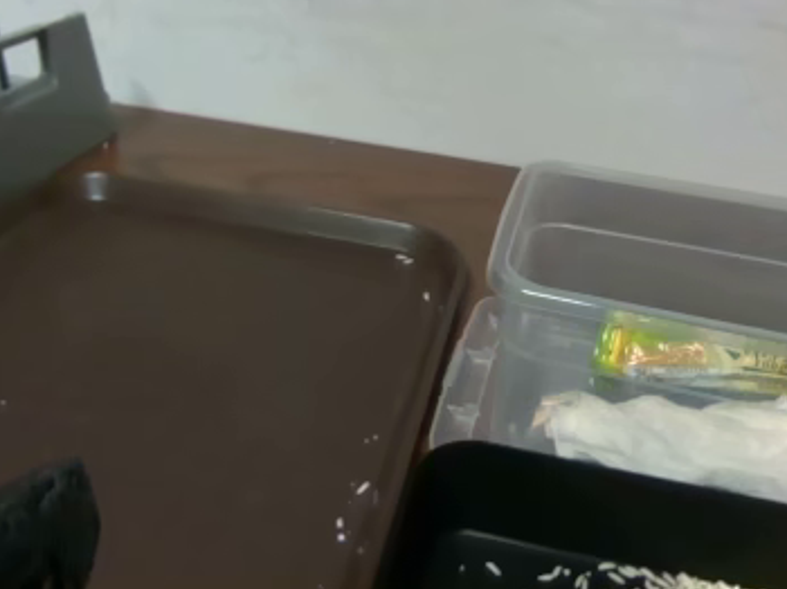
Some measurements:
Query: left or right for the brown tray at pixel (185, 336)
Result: That's left.
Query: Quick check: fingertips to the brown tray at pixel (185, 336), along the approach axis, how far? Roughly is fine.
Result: 26 cm forward.
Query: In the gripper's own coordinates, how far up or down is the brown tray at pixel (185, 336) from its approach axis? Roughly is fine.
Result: Shift 12 cm down.
